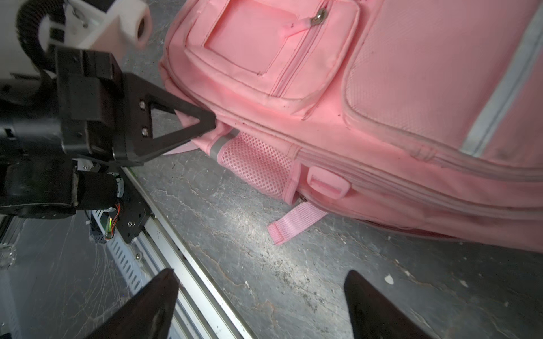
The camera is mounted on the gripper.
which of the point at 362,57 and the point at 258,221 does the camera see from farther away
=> the point at 258,221
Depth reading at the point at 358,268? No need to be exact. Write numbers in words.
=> one hundred ninety-eight millimetres
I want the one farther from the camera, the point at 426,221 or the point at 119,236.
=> the point at 119,236
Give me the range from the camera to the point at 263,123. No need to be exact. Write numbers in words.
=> one hundred seventy-eight millimetres
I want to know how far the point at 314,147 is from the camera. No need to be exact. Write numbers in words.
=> one hundred fifty-eight millimetres
